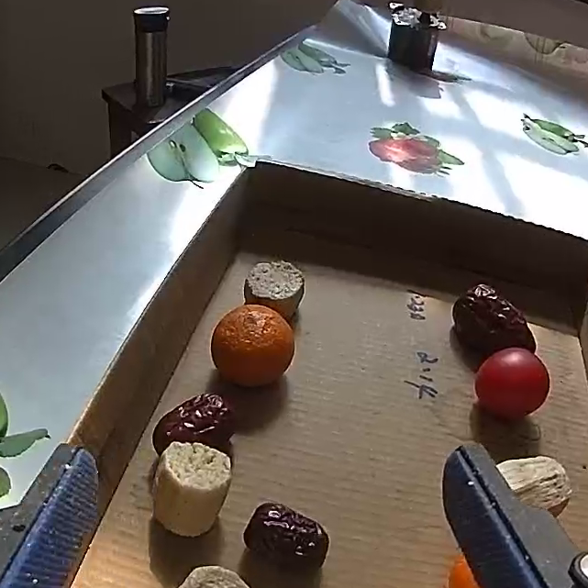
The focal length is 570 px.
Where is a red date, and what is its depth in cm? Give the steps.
Pixel: (194, 421)
Opposite edges: (157, 423), (235, 423)
Span in pixels = 235 - 157 = 78 px
Actual span ~ 2.8 cm
Depth = focal length * actual span / span in pixels = 570 * 2.8 / 78 = 20.5 cm
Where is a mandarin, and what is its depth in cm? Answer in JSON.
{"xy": [253, 345], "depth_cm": 21.5}
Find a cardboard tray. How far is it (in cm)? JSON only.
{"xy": [206, 260], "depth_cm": 26.2}
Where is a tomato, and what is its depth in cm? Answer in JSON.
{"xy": [513, 382], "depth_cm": 21.1}
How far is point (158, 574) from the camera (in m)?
0.17
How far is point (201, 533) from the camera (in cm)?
17.4
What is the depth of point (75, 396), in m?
0.22
